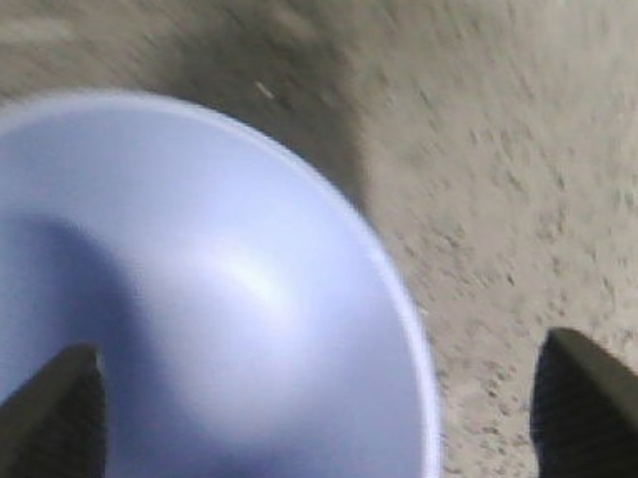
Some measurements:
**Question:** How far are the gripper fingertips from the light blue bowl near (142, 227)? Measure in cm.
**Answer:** 14.0 centimeters

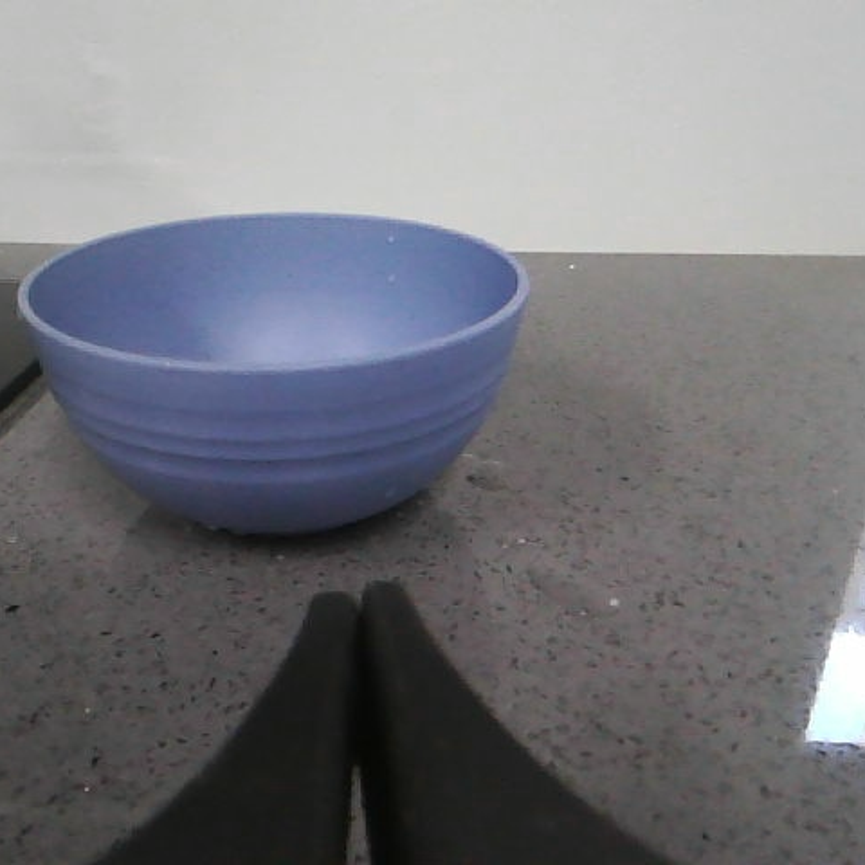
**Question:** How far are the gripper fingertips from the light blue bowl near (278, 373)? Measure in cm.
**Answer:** 9.3 centimeters

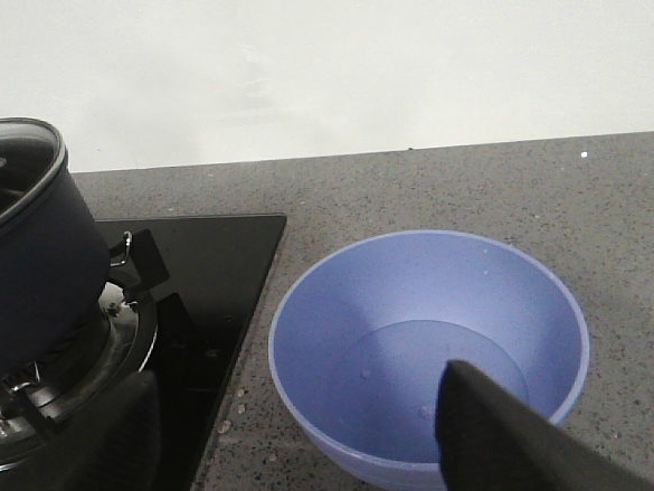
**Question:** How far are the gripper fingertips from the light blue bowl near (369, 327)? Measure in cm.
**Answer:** 22.6 centimeters

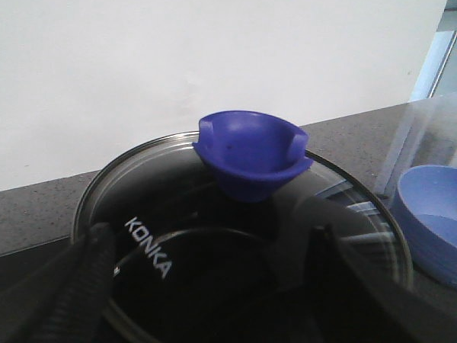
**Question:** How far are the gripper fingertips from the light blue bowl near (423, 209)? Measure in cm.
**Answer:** 37.6 centimeters

